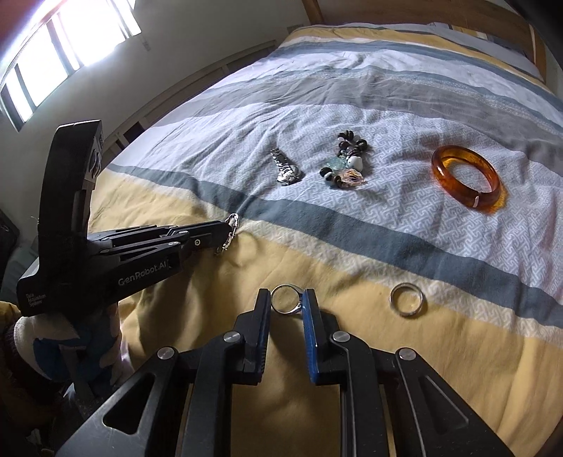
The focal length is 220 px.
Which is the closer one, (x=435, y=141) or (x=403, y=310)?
(x=403, y=310)

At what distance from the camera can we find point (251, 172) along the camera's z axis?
21.4cm

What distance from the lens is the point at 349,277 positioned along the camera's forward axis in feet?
0.41

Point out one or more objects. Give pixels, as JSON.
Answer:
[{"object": "small ring", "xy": [286, 299]}]

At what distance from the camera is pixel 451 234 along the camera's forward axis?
0.383 ft

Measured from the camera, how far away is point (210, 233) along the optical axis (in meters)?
0.16

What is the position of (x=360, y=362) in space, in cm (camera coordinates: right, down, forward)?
(2.5, 4.2, 6.2)

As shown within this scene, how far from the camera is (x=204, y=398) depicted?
0.05 m

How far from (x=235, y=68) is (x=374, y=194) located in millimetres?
1810

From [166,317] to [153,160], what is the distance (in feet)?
1.13

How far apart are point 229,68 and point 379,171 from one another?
1.75 m

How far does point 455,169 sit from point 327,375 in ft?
0.64

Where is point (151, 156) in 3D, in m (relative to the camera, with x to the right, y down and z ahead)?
(-0.289, -0.178, 0.373)

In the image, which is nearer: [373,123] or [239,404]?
[239,404]

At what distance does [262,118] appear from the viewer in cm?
27.9

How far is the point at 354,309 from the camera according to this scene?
113mm

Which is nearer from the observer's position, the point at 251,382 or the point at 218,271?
the point at 251,382

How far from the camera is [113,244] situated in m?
0.13
